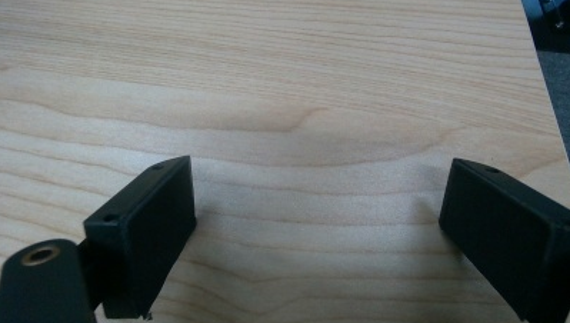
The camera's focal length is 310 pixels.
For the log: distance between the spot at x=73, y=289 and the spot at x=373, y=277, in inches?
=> 4.0 in
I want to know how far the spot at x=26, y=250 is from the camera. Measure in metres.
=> 0.062 m
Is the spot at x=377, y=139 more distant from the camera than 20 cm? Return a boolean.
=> false
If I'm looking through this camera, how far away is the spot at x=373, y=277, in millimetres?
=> 122 mm
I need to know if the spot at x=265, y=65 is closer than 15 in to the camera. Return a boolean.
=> true
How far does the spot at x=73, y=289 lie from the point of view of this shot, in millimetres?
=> 53 mm
